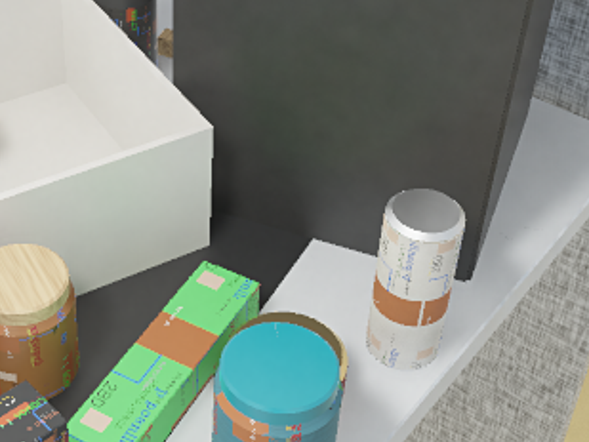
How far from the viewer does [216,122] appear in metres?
0.956

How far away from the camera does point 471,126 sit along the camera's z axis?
88.1cm

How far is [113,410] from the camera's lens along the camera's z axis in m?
0.808

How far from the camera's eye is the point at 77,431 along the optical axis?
79.3cm

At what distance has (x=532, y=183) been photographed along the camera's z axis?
1.072m

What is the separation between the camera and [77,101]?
1111 mm

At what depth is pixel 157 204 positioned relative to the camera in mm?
922

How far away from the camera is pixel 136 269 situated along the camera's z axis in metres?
0.953
